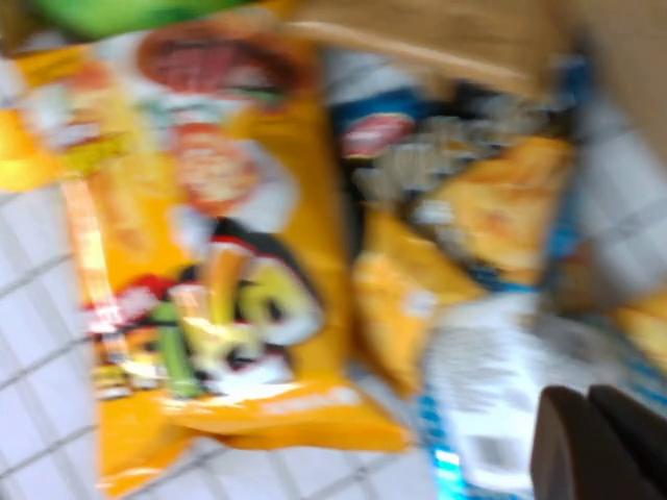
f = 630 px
Distance of the chip bag located at (490, 260) from the lens?
=> Approximately 302 millimetres
What's the camera's distance to the surface at (620, 367)?
=> Approximately 318 millimetres
In the actual world, the chip bag located at (490, 260) is how far from the surface at (568, 319)?
=> Approximately 49 millimetres
Checking: how far is the surface at (167, 365) from my camera right now?
=> Approximately 302 millimetres
Could you estimate how far the surface at (376, 196) is from the camera?
=> Approximately 333 millimetres
